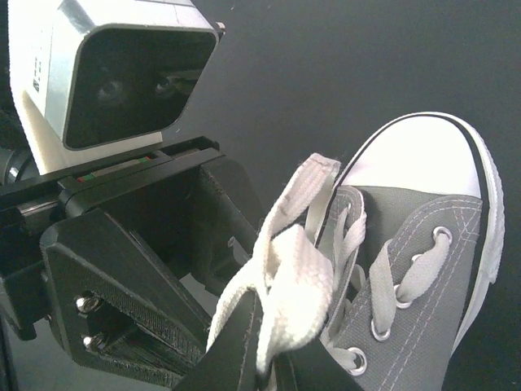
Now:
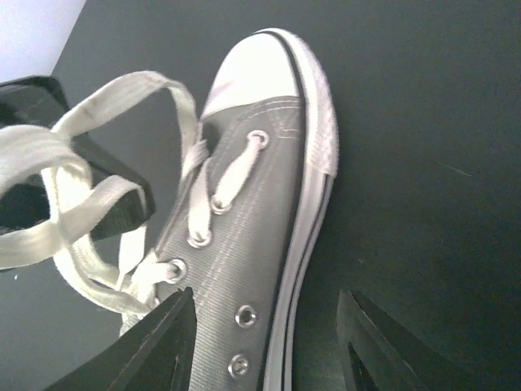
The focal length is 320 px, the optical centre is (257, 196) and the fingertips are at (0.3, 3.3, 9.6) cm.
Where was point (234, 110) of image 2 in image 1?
[406, 192]
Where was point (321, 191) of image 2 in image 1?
[483, 299]
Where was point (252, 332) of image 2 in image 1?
out of view
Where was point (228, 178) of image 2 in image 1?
[413, 272]
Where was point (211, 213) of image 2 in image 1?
[395, 306]
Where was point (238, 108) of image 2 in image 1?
[411, 192]
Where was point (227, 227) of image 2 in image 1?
[409, 325]
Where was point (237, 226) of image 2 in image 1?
[419, 326]
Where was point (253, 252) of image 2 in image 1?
[432, 359]
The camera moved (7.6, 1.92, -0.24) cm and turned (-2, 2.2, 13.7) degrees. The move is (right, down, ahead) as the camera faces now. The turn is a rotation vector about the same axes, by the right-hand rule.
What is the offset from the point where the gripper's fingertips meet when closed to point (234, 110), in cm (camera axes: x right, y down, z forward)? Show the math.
In image 1: (406, 192)
Lens distortion: small
With the camera's turn undone = (406, 192) rotated by (2, -2.2, -13.7) degrees = (385, 148)
Shift in x = 385 - 234 = 151 px
Pixels from centre = 385 - 257 = 128 px
Depth = (focal length * move right - pixels from centre * move ahead) / shift = (320 * 7.6 - 128 * (-0.24)) / 151 = (2432 - (-30.72)) / 151 = 2462.72 / 151 = 16.3 cm
Right of the camera = (x - centre x) * depth / focal length = (234 - 257) * 16.3 / 320 = -1.2 cm
Down from the camera = (y - centre y) * depth / focal length = (110 - 196) * 16.3 / 320 = -4.4 cm
From the fingertips = (right, down, depth) - fingertips = (-1.2, -4.4, 16.3) - (0.3, 3.3, 9.6) = (-1.5, -7.7, 6.7) cm
Between the fingers? no
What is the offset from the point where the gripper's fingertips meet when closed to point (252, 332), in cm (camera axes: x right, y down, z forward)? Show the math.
In image 1: out of view, so can't triangulate
Depth: about 12.5 cm
Right of the camera = (x - centre x) * depth / focal length = (252 - 257) * 12.5 / 320 = -0.2 cm
Down from the camera = (y - centre y) * depth / focal length = (332 - 196) * 12.5 / 320 = 5.3 cm
From the fingertips = (right, down, depth) - fingertips = (-0.2, 5.3, 12.5) - (0.3, 3.3, 9.6) = (-0.5, 2.0, 2.9) cm
Between the fingers? no
